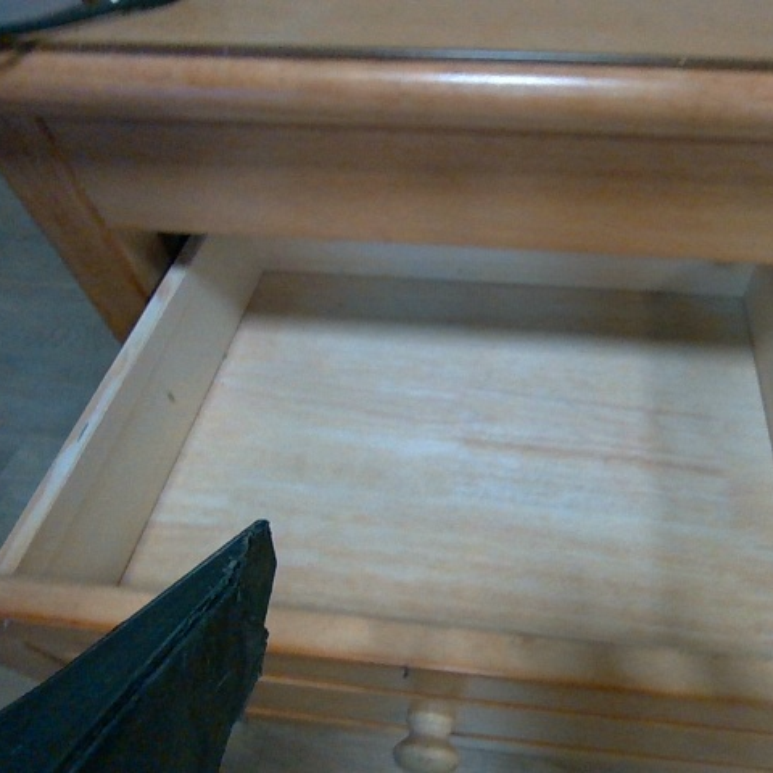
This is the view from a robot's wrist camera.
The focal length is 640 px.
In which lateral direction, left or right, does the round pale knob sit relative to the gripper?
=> left
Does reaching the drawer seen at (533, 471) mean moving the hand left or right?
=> right
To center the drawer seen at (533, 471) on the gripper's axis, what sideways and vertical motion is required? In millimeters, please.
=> right 25 / down 145
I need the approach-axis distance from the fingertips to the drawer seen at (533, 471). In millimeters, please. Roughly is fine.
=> 211
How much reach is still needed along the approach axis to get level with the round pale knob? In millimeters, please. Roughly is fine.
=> 71
